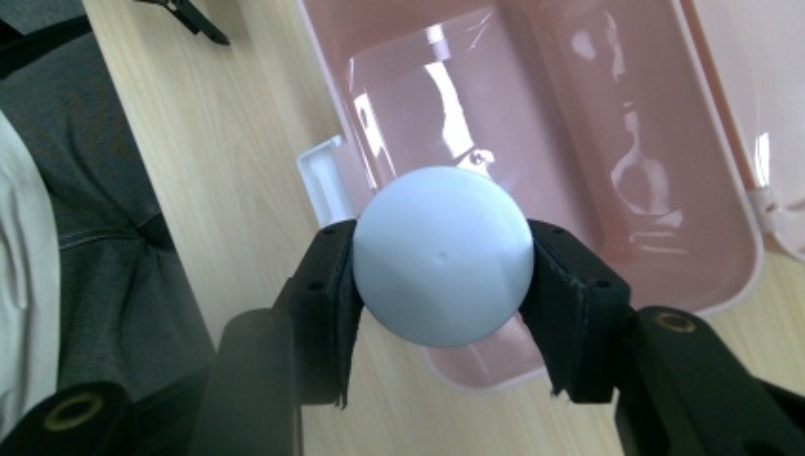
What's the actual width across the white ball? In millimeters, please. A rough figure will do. 39
